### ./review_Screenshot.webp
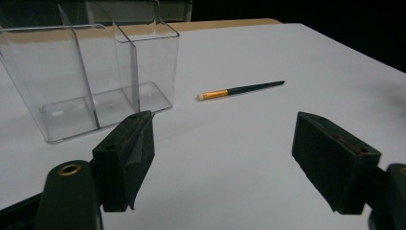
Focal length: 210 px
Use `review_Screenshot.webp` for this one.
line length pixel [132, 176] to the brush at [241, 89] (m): 0.23
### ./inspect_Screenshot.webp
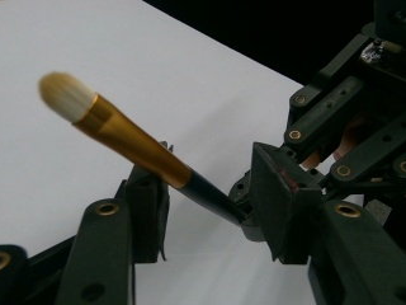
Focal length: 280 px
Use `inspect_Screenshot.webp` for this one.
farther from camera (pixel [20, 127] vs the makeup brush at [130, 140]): pixel [20, 127]
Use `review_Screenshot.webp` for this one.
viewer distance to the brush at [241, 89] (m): 0.28
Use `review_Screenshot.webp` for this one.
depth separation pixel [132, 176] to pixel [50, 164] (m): 0.09
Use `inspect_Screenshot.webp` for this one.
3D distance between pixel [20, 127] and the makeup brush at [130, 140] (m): 0.20
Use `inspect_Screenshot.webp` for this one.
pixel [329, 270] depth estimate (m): 0.07
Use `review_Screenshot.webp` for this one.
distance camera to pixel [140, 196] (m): 0.16
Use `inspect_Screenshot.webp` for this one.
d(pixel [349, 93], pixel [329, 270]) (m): 0.10
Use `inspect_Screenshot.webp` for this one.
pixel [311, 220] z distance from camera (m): 0.07
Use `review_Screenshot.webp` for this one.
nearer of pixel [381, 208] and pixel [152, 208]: pixel [381, 208]
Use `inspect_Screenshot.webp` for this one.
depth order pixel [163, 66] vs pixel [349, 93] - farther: pixel [163, 66]
